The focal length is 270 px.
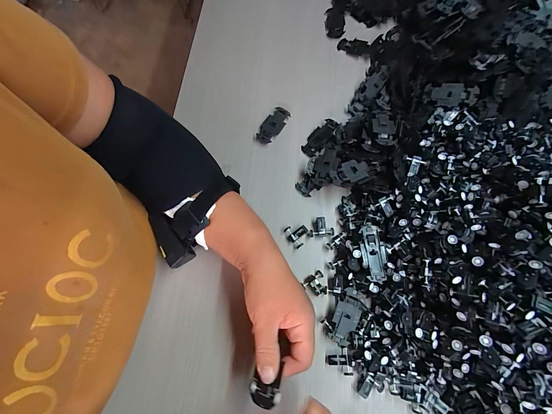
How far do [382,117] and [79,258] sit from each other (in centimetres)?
38.3

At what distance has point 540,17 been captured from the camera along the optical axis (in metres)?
0.370

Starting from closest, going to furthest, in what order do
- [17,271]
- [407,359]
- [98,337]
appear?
[17,271], [98,337], [407,359]

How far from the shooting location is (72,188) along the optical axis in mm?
200

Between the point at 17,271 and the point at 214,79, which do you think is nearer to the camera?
the point at 17,271

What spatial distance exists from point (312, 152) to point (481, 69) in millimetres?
248

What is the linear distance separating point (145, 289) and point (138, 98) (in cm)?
22.1

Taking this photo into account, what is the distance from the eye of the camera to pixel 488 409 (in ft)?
0.925

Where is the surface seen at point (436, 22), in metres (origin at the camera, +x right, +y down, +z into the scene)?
(0.238, -0.274, 0.401)

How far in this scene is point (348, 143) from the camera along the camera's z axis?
0.386 meters

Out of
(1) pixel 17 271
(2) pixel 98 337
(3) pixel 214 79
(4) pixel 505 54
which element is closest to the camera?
(1) pixel 17 271

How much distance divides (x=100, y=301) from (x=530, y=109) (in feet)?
1.780

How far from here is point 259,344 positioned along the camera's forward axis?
0.262 metres

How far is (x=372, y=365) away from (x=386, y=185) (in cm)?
21.3

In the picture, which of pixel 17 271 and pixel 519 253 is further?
pixel 519 253

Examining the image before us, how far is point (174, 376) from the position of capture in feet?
1.105

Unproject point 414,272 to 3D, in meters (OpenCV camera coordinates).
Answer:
(0.162, 0.076, 0.316)

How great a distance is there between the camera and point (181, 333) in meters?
0.354

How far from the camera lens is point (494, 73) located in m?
0.354

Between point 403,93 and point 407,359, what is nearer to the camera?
point 407,359

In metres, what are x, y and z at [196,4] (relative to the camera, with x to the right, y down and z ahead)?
(-0.370, -0.944, 1.260)

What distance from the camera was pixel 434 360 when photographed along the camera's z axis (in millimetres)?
304

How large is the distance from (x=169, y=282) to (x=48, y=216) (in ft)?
0.648
